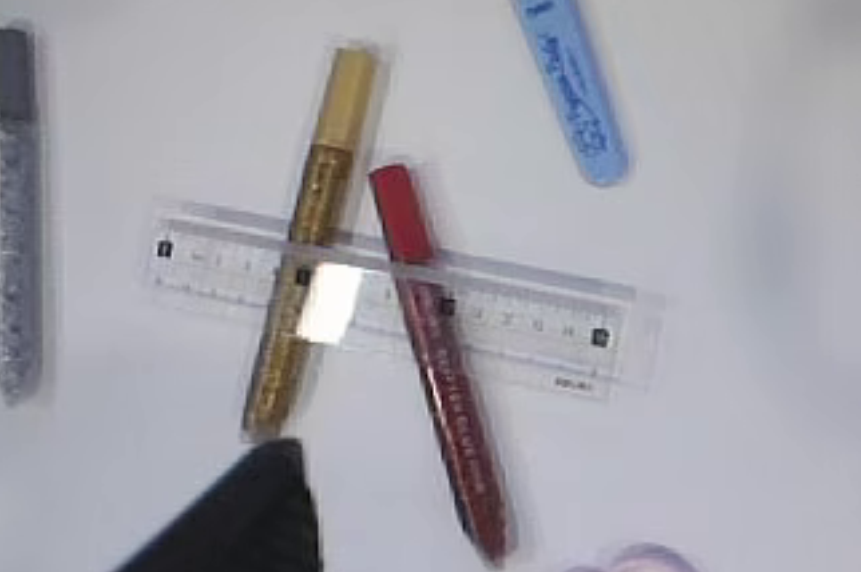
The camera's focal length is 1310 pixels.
Suppose two grippers wait at opposite side edges of the image. Which one, right or left, has the shorter reach to the silver glue at pixel (6, 207)?
Answer:
left
If the gold glue at pixel (308, 233) were nudged slightly to the left from the camera's view, would the gold glue at pixel (308, 233) and the silver glue at pixel (6, 207) end up further apart or closer together?
Answer:
closer together
